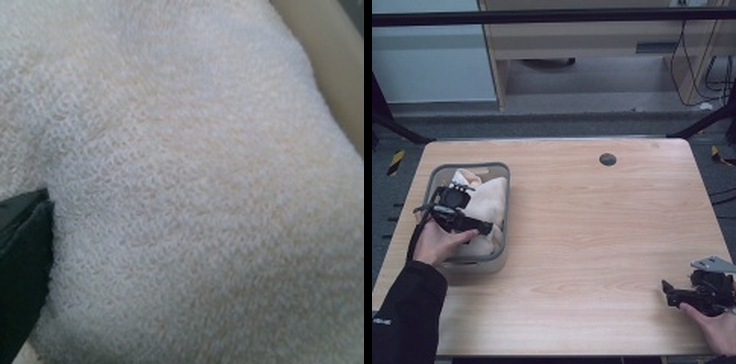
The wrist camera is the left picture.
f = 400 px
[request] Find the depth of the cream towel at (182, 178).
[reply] 82 mm
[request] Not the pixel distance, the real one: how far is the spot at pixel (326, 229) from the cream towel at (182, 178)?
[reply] 31 mm
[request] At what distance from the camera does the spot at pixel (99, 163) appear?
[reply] 85 mm
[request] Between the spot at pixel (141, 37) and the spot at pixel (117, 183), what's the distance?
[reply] 35 mm
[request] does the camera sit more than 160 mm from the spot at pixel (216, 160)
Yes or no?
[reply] No
